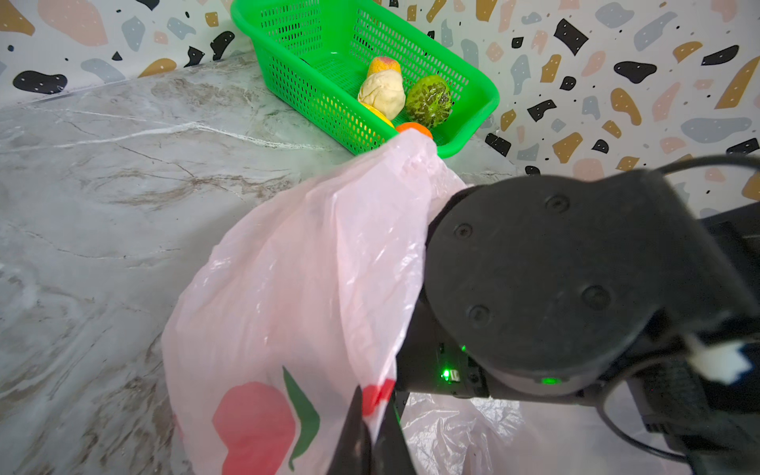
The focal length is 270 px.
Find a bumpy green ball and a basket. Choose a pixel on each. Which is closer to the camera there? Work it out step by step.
Bumpy green ball: at (428, 97), depth: about 43.3 cm
Basket: at (318, 40), depth: about 50.3 cm
Depths: 43.3 < 50.3
Closer to the camera: bumpy green ball
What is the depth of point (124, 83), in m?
0.379
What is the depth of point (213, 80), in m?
0.426
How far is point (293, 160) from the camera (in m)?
0.383
